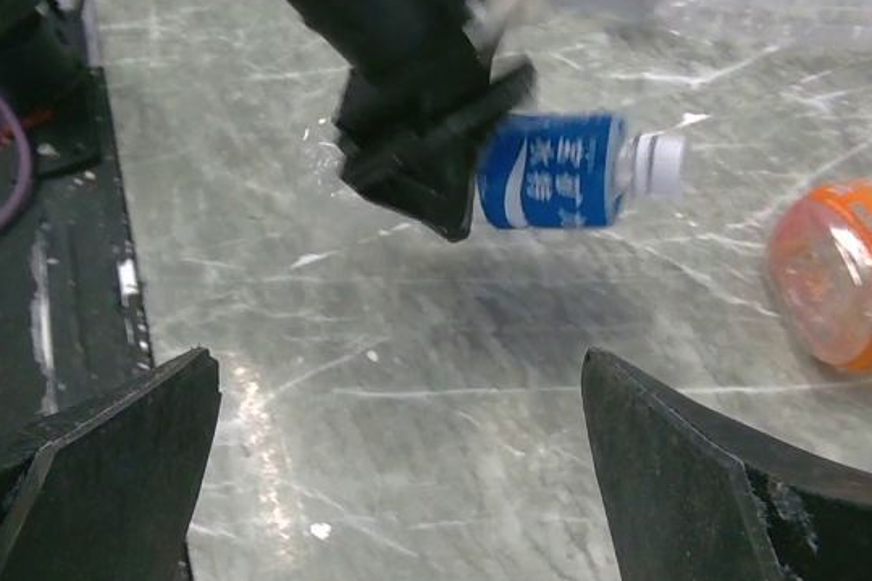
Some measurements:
Input: For a loop over y counting up from 0 in top-left-origin pixel coordinates, which is reached first, the cap located at column 658, row 152 or the bottle located at column 848, row 246?
Output: The cap
Input: With y measured upward from the image's bottom edge, which of the cap located at column 658, row 152 or the bottle located at column 848, row 246 comes first when sorting by y descending?
Output: The cap
Input: Shifting the bottle located at column 848, row 246 which way, right or left in the camera view, would widen the horizontal gap between it and the cap located at column 658, row 152?
Output: Right
Input: Were the cap located at column 658, row 152 moved across to the gripper's other side, would it appear right of the gripper in the image?
Output: No
